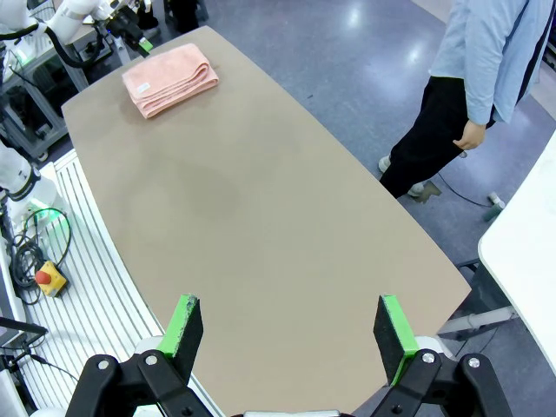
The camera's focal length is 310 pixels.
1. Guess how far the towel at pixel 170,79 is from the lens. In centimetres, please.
83 centimetres
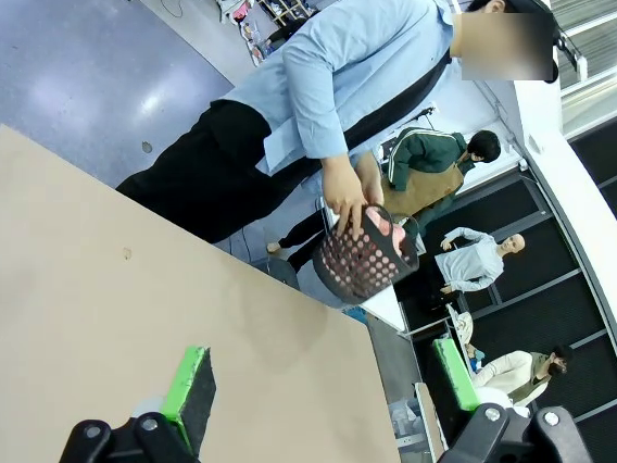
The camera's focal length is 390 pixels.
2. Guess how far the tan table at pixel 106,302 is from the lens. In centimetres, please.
48 centimetres
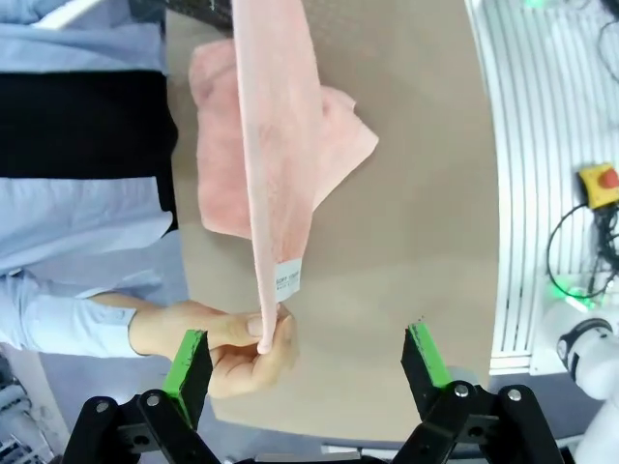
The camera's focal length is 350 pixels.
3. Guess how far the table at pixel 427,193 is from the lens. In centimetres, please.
54 centimetres
